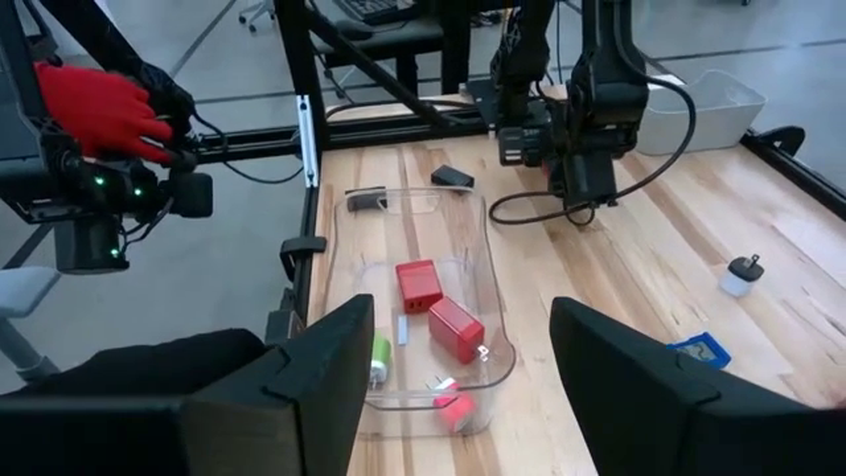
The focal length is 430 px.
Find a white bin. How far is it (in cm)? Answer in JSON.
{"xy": [718, 132], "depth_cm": 70.5}
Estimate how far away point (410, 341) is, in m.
0.474
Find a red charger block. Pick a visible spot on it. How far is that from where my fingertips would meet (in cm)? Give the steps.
Where the fingertips would meet: pixel (463, 314), depth ≈ 10.9 cm
Red charger block: pixel (418, 282), depth ≈ 49.8 cm
Forward = object depth − fingertip depth = 49.8 − 10.9 = 38.9 cm
Right of the fingertips ≈ -1.5 cm
Down from the fingertips ≈ 2.9 cm
Distance = √(forward² + right² + down²) = √(38.9² + (-1.5)² + 2.9²) = 39.0 cm
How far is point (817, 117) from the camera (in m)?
2.556
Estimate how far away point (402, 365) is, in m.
0.452
